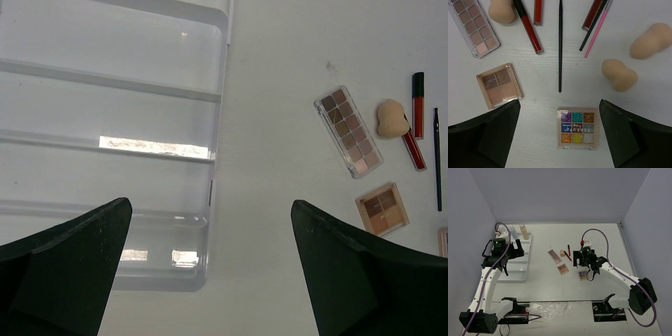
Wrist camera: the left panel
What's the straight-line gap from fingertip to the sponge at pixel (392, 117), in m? The gap is 0.349 m.
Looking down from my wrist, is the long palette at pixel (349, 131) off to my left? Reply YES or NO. NO
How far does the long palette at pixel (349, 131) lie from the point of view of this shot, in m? Roughly 0.394 m.
